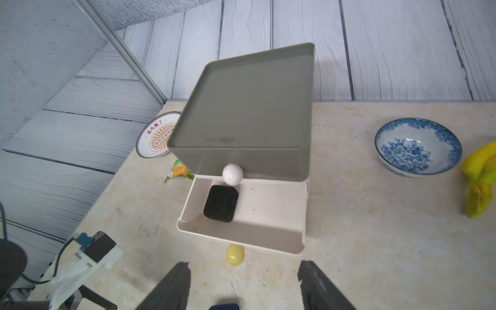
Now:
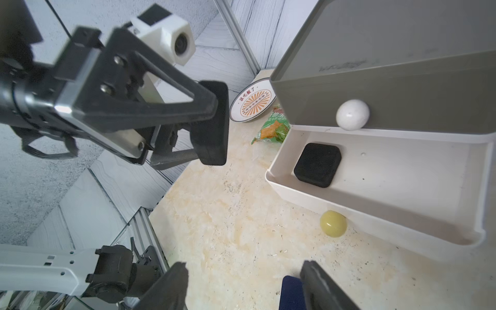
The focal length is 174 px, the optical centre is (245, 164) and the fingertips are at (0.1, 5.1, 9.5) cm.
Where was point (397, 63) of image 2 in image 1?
[249, 146]
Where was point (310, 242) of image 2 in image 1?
[228, 267]
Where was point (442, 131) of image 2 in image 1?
[284, 179]
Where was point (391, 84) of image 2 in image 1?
[250, 156]
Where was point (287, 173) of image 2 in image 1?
[199, 214]
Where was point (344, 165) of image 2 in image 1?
[241, 200]
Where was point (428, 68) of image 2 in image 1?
[264, 151]
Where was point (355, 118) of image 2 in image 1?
[234, 178]
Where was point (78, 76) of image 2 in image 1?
out of view
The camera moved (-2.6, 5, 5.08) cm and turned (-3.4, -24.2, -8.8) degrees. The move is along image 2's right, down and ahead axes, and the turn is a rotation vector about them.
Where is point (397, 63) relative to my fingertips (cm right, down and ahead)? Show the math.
Match in image 1: (249, 146)
Lens distortion: small
Without the rotation = (249, 146) rotated by (3.4, 24.2, 8.8) degrees = (332, 140)
Disparity in y = 140 - 63 = 77 px
Pixels from centre = 140 - 164 = -24 px
Depth = (focal length × move down - pixels from centre × move ahead) / disparity = (174 × 5 - (-24) × 5.08) / 77 = (870 - (-121.92)) / 77 = 991.92 / 77 = 12.9 cm
Right of the camera ≈ 11.3 cm
Down from the camera ≈ -7.1 cm
Offset = (right, down, depth) - fingertips = (11.3, -7.1, 12.9) - (0.1, 5.1, 9.5) = (11.2, -12.2, 3.4) cm
Between the fingers? no
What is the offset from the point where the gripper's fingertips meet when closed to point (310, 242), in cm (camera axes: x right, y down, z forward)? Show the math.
Match in image 1: (228, 267)
Lens distortion: small
Without the rotation = (228, 267) rotated by (3.4, 24.2, 8.8) degrees = (287, 258)
Disparity in x = 287 - 310 = -23 px
Pixels from centre = 287 - 245 = 42 px
Depth = (focal length × move right - pixels from centre × move ahead) / disparity = (174 × (-2.6) - 42 × 5.08) / (-23) = (-452.4 - 213.36) / (-23) = -665.76 / (-23) = 28.9 cm
Right of the camera ≈ 11.0 cm
Down from the camera ≈ 12.1 cm
Offset = (right, down, depth) - fingertips = (11.0, 12.1, 28.9) - (0.1, 5.1, 9.5) = (10.9, 7.0, 19.4) cm
Between the fingers? no
